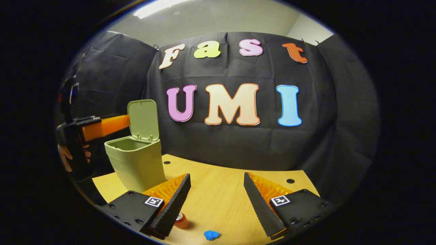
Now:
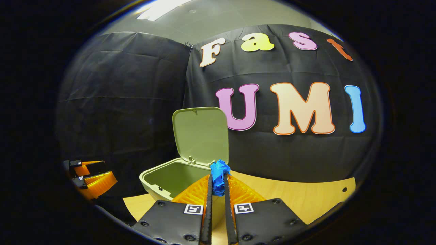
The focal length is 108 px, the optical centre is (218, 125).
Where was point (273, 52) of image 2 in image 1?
[217, 59]
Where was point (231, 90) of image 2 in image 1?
[177, 89]
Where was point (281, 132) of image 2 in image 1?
[210, 122]
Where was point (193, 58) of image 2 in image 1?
[156, 60]
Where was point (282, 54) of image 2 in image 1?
[224, 61]
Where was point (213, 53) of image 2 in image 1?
[172, 57]
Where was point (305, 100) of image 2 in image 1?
[232, 98]
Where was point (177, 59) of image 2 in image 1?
[142, 60]
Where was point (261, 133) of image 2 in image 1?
[197, 124]
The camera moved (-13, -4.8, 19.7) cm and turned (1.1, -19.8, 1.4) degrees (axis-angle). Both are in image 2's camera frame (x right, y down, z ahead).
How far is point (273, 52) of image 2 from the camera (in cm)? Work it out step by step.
In image 1: (217, 59)
Lens distortion: too large to triangulate
Depth ≈ 47.2 cm
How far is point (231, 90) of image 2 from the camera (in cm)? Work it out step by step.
In image 1: (177, 89)
Lens distortion: too large to triangulate
Depth ≈ 63.9 cm
